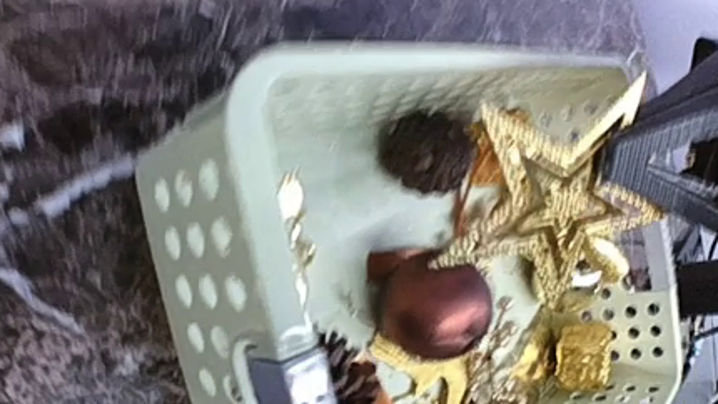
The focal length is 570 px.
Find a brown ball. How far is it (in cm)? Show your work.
Location: (436, 311)
Edge pixels: (420, 357), (449, 269)
Span in the image = sqrt((449 - 420)^2 + (357 - 269)^2) = 93 px
Real span ≈ 3.7 cm
Depth = focal length * real span / span in the image = 570 * 3.7 / 93 = 22.7 cm
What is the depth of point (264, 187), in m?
0.118
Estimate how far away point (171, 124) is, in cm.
20.2
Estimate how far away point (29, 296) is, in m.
0.159
